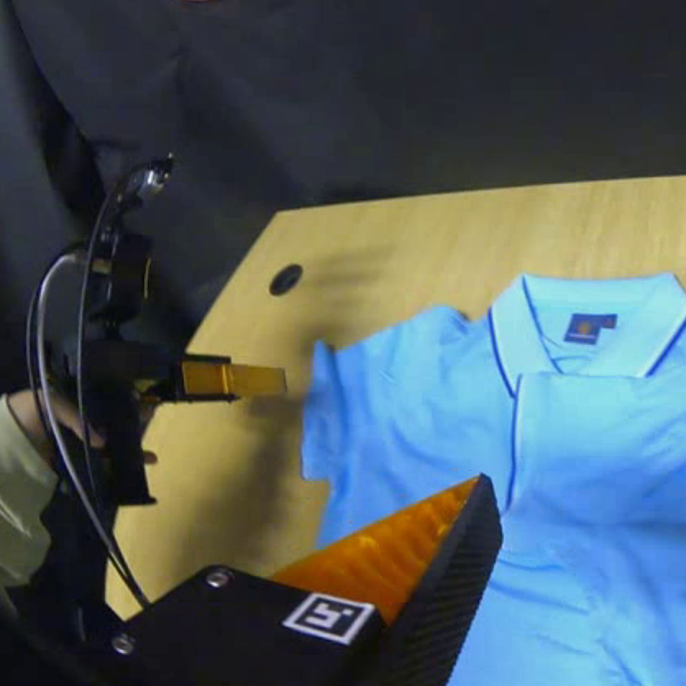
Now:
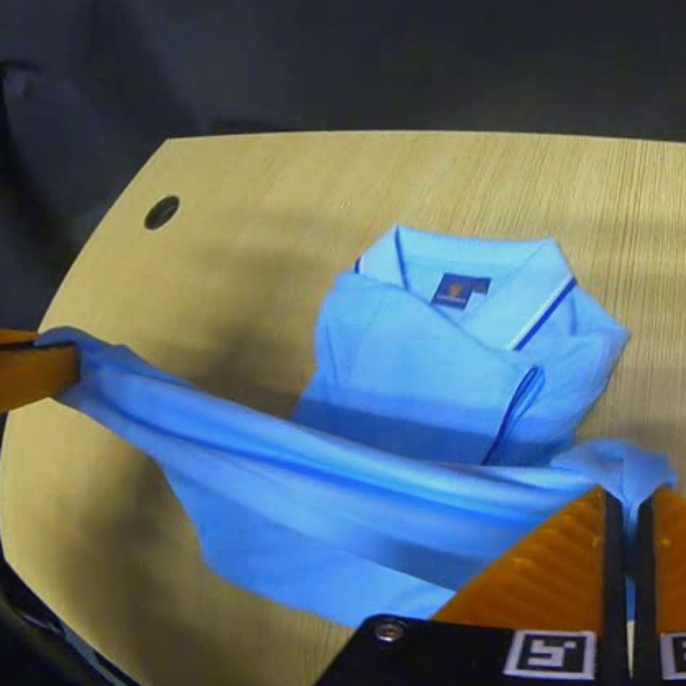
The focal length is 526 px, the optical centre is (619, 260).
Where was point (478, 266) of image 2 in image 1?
[603, 304]
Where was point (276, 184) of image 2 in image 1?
[397, 245]
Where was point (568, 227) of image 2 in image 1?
[682, 260]
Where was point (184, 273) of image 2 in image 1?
[315, 334]
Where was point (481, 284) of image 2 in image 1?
[608, 320]
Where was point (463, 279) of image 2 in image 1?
[591, 317]
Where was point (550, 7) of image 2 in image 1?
[634, 58]
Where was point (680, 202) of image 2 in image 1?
out of view
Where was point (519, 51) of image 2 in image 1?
[612, 102]
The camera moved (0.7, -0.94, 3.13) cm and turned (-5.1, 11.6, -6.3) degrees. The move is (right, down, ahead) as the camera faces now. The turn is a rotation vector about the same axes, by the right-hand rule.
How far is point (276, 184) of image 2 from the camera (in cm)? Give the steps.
In image 1: (397, 245)
Lens distortion: too large to triangulate
Estimated depth ≈ 48.2 cm
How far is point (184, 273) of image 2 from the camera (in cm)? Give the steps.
In image 1: (315, 334)
Lens distortion: too large to triangulate
Estimated depth ≈ 39.8 cm
